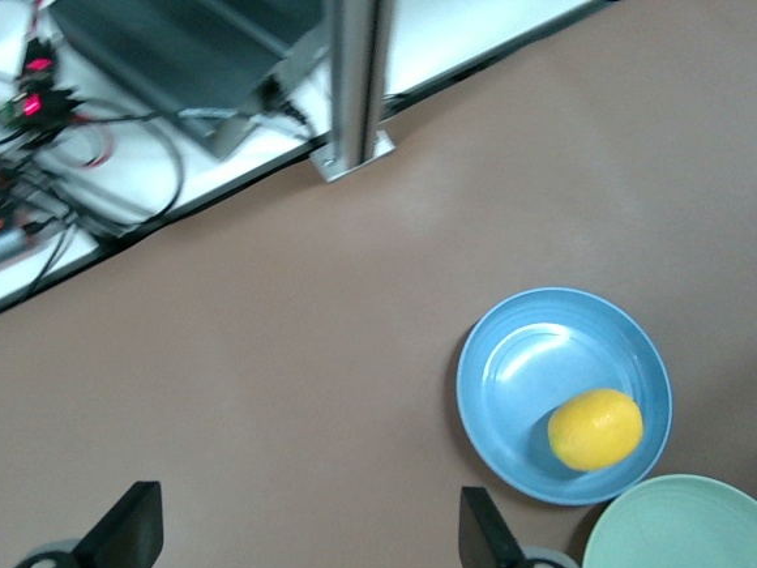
1. Determine whether the lemon at (595, 430) is positioned to the right of the gripper in the frame.
[a] No [b] Yes
b
2. Ignoring left-right and up-down, how far ahead of the fingers along the gripper's pointing direction is the lemon at (595, 430)?
[a] 0.064 metres [b] 0.125 metres [c] 0.032 metres [d] 0.245 metres
d
